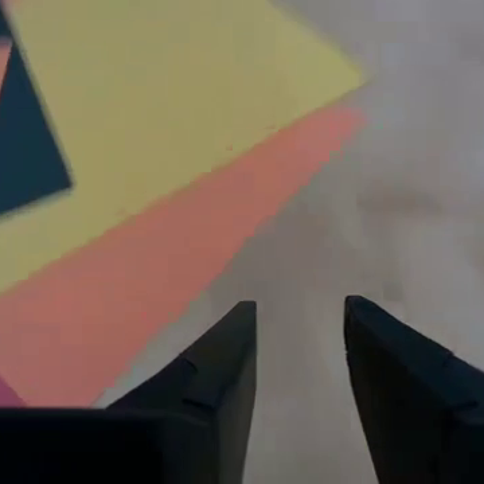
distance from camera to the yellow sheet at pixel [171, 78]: 285 mm
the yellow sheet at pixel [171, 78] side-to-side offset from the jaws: Left: 66 mm
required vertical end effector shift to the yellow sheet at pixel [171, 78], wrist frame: Up: 57 mm
